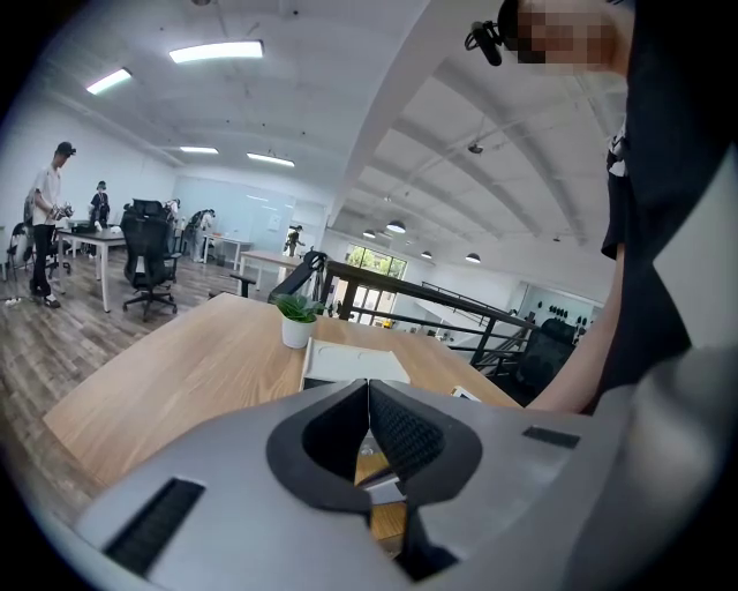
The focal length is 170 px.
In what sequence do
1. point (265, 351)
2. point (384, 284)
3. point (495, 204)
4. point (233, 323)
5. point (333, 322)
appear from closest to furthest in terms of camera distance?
point (265, 351), point (233, 323), point (333, 322), point (384, 284), point (495, 204)

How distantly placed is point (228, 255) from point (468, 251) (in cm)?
788.0

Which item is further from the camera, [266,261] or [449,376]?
[266,261]

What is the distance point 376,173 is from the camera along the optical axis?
4.00m

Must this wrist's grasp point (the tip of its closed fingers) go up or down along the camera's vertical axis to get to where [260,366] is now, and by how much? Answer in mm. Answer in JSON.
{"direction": "down", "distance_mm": 128}

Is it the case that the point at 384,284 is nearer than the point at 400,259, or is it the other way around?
the point at 384,284

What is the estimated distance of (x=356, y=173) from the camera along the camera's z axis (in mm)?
2049

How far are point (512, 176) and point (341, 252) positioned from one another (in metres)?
5.32

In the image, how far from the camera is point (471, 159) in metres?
2.68

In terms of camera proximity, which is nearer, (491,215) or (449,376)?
(449,376)

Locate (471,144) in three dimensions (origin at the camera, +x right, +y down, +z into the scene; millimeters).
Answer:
(1273, -1873, 1574)

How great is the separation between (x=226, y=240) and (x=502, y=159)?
649.6cm

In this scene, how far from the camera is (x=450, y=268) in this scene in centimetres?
646.0

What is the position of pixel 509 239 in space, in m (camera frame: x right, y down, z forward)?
(4.879, -1.942, 4.940)

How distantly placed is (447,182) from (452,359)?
4.50 meters

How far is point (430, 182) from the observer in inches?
153.71

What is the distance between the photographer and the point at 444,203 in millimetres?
4297

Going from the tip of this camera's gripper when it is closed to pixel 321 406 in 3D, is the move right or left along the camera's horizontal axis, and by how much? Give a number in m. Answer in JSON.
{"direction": "left", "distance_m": 0.029}

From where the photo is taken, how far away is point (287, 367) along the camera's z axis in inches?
16.47

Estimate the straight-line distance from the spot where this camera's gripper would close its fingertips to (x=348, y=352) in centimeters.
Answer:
36.1

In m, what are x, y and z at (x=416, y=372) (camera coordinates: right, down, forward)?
(0.174, 0.277, 0.585)

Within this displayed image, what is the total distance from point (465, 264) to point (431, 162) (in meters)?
4.01

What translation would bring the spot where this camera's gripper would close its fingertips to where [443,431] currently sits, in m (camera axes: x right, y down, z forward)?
(0.020, -0.003, -0.058)

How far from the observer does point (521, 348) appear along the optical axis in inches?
155.16

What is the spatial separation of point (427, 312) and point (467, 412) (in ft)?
21.88

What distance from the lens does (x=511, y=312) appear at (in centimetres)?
522.1

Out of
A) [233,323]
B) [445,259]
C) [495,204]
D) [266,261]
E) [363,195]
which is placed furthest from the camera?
[445,259]
